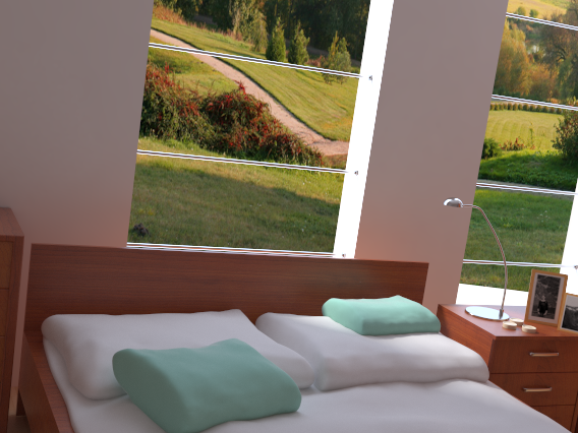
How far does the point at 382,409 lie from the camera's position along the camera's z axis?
2.52 m

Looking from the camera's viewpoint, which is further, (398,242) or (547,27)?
(547,27)

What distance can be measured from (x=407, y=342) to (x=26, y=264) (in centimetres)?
129

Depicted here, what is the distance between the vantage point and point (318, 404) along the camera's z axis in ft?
8.14

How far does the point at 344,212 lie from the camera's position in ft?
11.9

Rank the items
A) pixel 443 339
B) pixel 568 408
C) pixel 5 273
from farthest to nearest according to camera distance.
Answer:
1. pixel 568 408
2. pixel 443 339
3. pixel 5 273

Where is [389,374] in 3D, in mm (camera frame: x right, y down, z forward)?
(303, 478, 2709)

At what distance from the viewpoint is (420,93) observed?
3.49m

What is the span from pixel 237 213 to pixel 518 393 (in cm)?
277

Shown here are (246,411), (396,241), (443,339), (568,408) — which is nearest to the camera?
(246,411)

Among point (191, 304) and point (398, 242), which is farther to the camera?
point (398, 242)

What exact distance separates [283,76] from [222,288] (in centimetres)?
262

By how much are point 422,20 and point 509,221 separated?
2.70 metres

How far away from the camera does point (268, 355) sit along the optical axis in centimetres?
263

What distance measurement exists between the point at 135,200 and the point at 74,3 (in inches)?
96.0

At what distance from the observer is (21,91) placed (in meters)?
2.96

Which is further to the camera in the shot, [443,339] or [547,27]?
[547,27]

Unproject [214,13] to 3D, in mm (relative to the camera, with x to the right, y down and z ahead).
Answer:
(-429, -1171, 5260)

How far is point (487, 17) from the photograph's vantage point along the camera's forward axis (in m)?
3.54

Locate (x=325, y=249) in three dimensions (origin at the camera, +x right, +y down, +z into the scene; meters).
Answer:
(0.23, 0.21, 5.73)

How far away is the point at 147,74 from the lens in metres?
5.19

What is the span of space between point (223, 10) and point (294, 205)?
1254 mm

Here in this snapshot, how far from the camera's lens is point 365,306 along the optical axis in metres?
2.99
